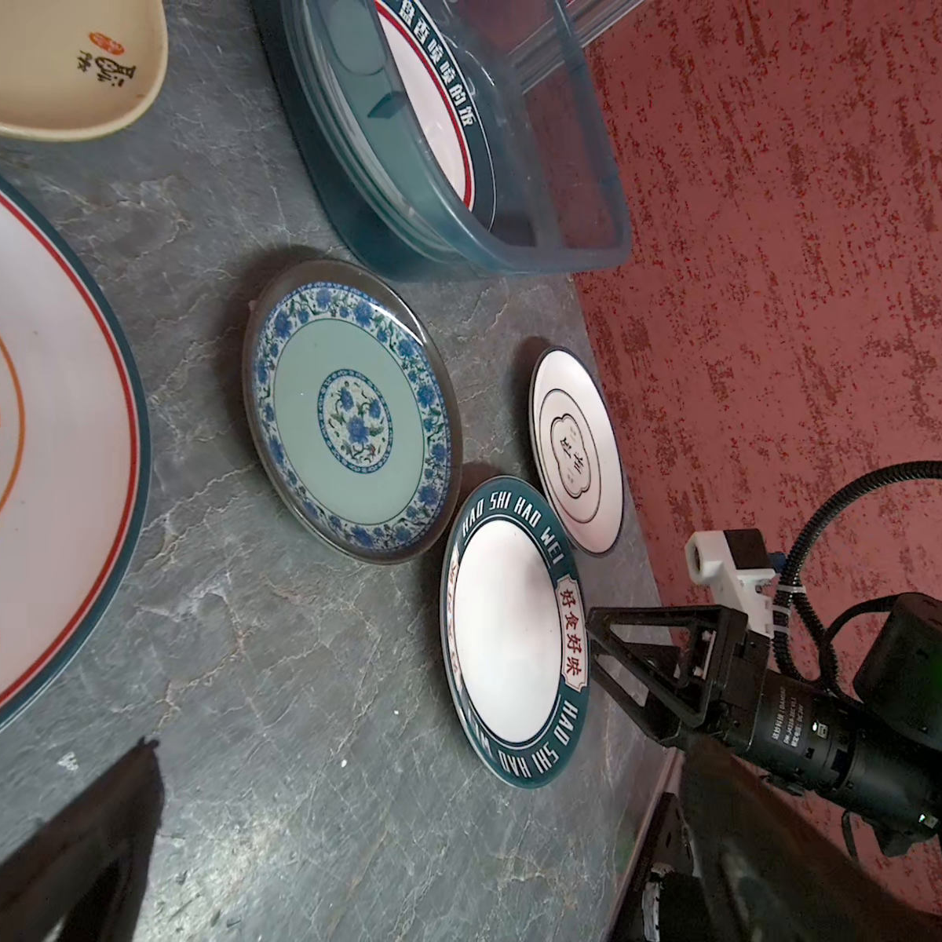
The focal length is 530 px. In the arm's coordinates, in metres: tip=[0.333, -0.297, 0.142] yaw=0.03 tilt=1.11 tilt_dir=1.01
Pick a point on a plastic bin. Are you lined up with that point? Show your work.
Plastic bin: at (440, 103)
Where the gripper would land if it went straight down: (112, 737)
Gap right in the picture: about 0.139 m
Gap up in the picture: about 0.396 m
Picture right, in the arm's axes = (cos(yaw), sin(yaw)) = (cos(0.03), sin(0.03)) = (1.000, 0.030)
Picture up, in the arm's axes = (-sin(yaw), cos(yaw)) = (-0.030, 1.000)
Move = gap right * picture right + gap up * picture up = 0.139 * (1.000, 0.030) + 0.396 * (-0.030, 1.000) = (0.127, 0.400) m
Target = tip + move = (0.333, -0.297) + (0.127, 0.400) = (0.460, 0.103) m
Length of the move = sqrt(0.127^2 + 0.400^2) = 0.420 m
Lined up (within 0.02 m)? 0.420 >= 0.02, so no
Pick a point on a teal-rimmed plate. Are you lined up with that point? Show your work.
Teal-rimmed plate: at (509, 596)
Where the gripper would land if it went straight down: (112, 737)
Gap right in the picture: about 0.242 m
Gap up in the picture: about 0.070 m
Picture right, in the arm's axes = (cos(yaw), sin(yaw)) = (cos(0.03), sin(0.03)) = (1.000, 0.030)
Picture up, in the arm's axes = (-sin(yaw), cos(yaw)) = (-0.030, 1.000)
Move = gap right * picture right + gap up * picture up = 0.242 * (1.000, 0.030) + 0.070 * (-0.030, 1.000) = (0.240, 0.077) m
Target = tip + move = (0.333, -0.297) + (0.240, 0.077) = (0.573, -0.220) m
Length of the move = sqrt(0.240^2 + 0.077^2) = 0.252 m
Lined up (within 0.02 m)? 0.252 >= 0.02, so no
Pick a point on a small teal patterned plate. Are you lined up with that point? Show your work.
Small teal patterned plate: at (352, 410)
Where the gripper would land if it went straight down: (112, 737)
Gap right in the picture: about 0.090 m
Gap up in the picture: about 0.145 m
Picture right, in the arm's axes = (cos(yaw), sin(yaw)) = (cos(0.03), sin(0.03)) = (1.000, 0.030)
Picture up, in the arm's axes = (-sin(yaw), cos(yaw)) = (-0.030, 1.000)
Move = gap right * picture right + gap up * picture up = 0.090 * (1.000, 0.030) + 0.145 * (-0.030, 1.000) = (0.086, 0.148) m
Target = tip + move = (0.333, -0.297) + (0.086, 0.148) = (0.419, -0.149) m
Length of the move = sqrt(0.086^2 + 0.148^2) = 0.171 m
Lined up (within 0.02 m)? 0.171 >= 0.02, so no
